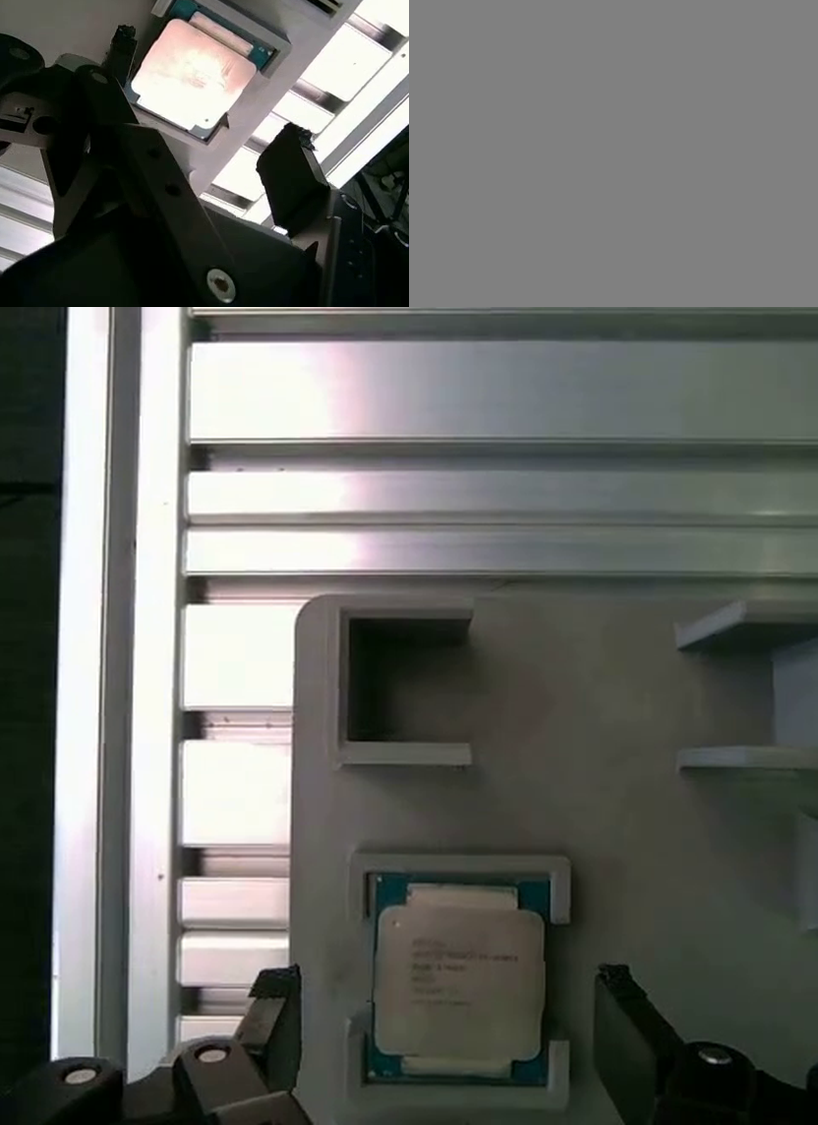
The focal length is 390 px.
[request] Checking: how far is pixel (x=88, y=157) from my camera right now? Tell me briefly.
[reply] Depth: 96 millimeters.
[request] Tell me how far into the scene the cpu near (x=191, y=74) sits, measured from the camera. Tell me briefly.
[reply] Depth: 162 millimeters.
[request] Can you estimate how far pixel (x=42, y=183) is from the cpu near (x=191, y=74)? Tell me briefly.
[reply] Estimated: 120 millimeters.
